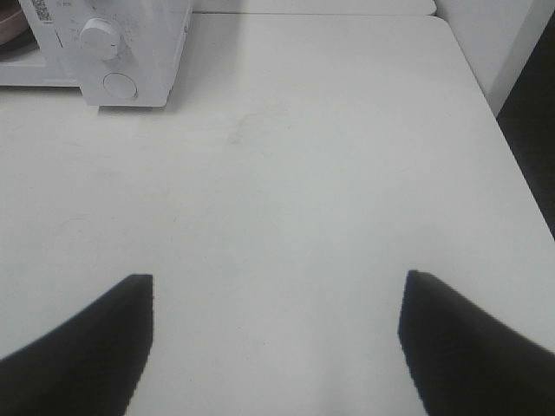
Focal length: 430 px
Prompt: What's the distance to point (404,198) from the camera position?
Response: 17.6 inches

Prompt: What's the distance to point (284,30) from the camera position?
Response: 25.6 inches

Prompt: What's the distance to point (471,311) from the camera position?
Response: 3.7 inches

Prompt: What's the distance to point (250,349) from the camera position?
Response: 13.5 inches

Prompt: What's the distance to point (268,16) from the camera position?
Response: 26.5 inches

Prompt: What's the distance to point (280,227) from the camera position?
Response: 16.5 inches

